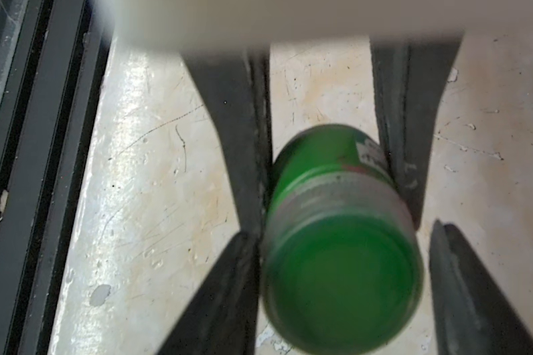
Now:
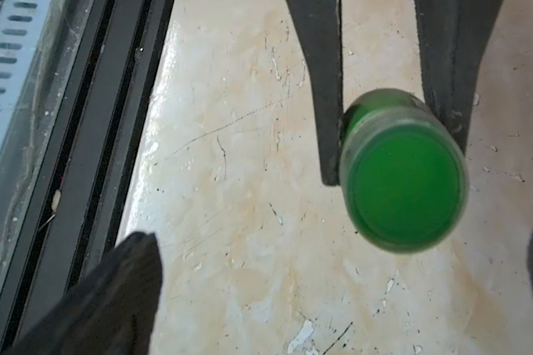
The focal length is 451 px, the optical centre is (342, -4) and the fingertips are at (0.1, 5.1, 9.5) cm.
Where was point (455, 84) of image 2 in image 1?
[407, 132]
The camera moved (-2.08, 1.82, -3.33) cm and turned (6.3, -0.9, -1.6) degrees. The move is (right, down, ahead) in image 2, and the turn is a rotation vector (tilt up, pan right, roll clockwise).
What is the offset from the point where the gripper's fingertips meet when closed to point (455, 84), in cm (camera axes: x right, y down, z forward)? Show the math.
Same point in image 1: (407, 132)
Lens distortion: small
Corrected for the turn = (407, 132) rotated by (-6.3, 0.9, 1.6) degrees = (412, 191)
Shift in y = 191 − 84 = 107 px
Pixels from centre = 191 − (-4) = 195 px
Depth = (focal length × move down − pixels from centre × move ahead) / shift = (451 × 1.82 − 195 × (-3.33)) / 107 = (820.82 − (-649.35)) / 107 = 1470.17 / 107 = 13.7 cm
Right of the camera ≈ 3.4 cm
Down from the camera ≈ 2.5 cm
Offset = (right, down, depth) − fingertips = (3.4, 2.5, 13.7) − (0.1, 5.1, 9.5) = (3.3, -2.6, 4.2) cm
Would the fingertips close on that exact spot? no
